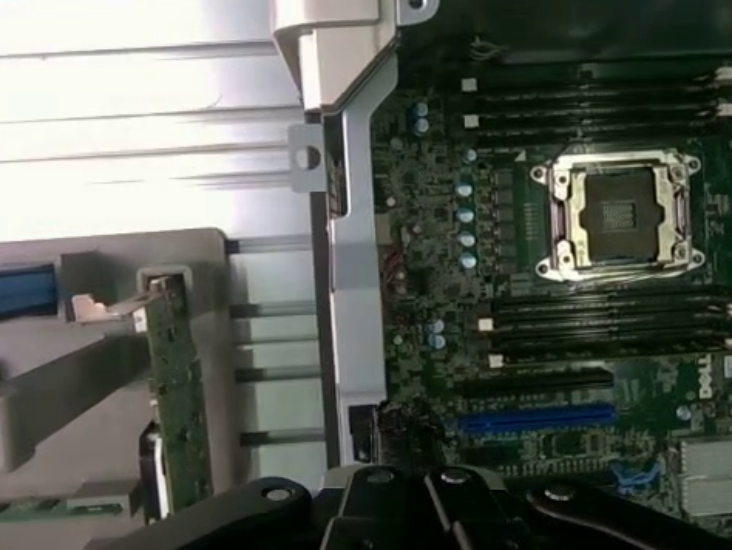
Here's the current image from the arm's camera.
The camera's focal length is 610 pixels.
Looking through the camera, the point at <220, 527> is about 9.2 centimetres away.
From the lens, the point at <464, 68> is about 34.0 centimetres away.
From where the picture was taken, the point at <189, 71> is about 36.4 centimetres away.
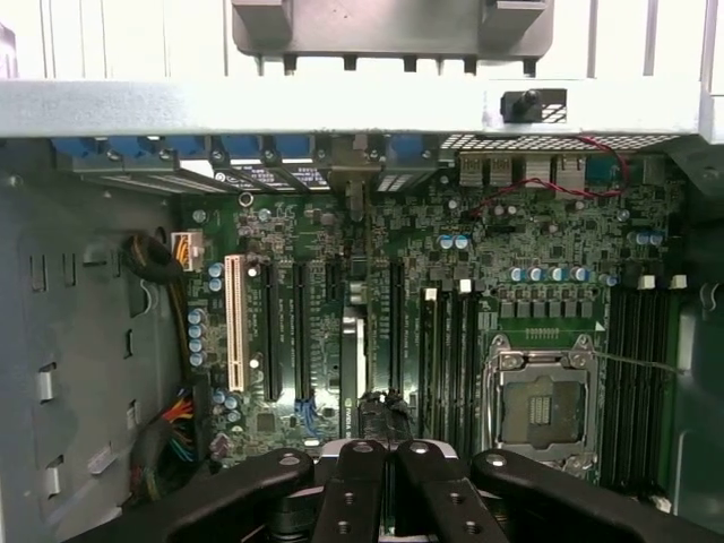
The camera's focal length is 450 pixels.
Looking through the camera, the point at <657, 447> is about 29.6 centimetres away.
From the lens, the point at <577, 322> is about 28.9 centimetres away.
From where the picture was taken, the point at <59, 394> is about 17.7 centimetres away.
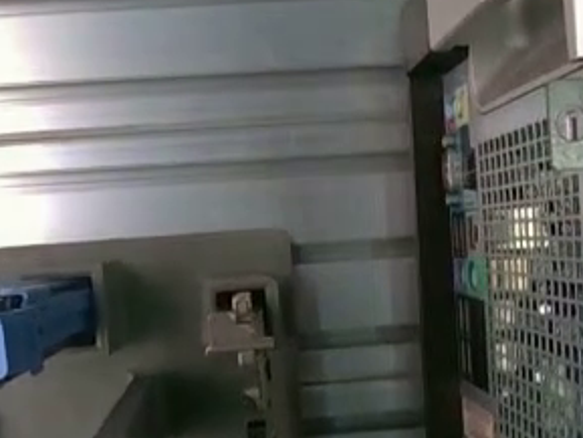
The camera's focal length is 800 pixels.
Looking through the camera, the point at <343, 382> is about 36.4 centimetres away.
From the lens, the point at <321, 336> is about 36.4 centimetres away.
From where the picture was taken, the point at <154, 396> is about 33.3 centimetres away.
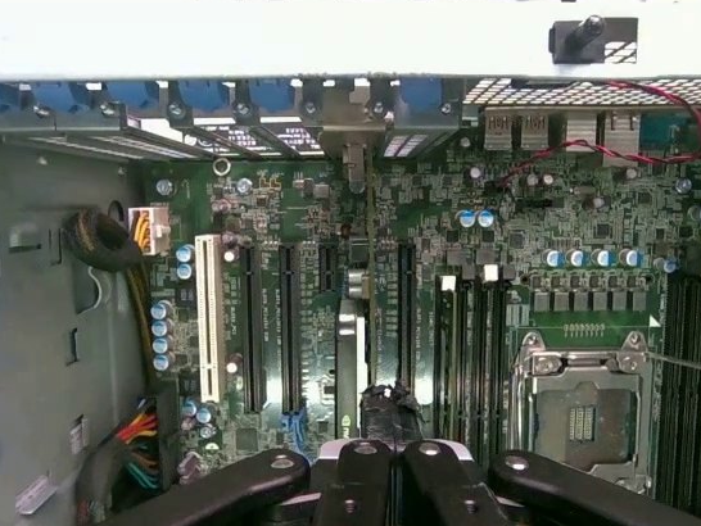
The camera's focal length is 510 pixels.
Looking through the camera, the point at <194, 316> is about 27.0 centimetres away.
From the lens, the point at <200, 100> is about 14.2 centimetres away.
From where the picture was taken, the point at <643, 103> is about 21.4 centimetres away.
